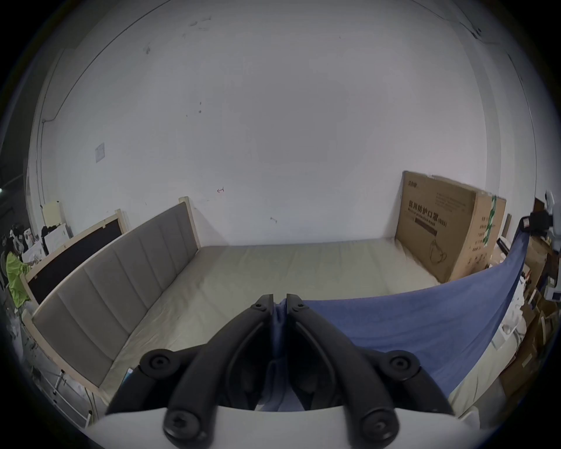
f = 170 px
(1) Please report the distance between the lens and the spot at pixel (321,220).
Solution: 1065 mm
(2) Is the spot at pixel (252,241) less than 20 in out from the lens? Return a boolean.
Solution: false
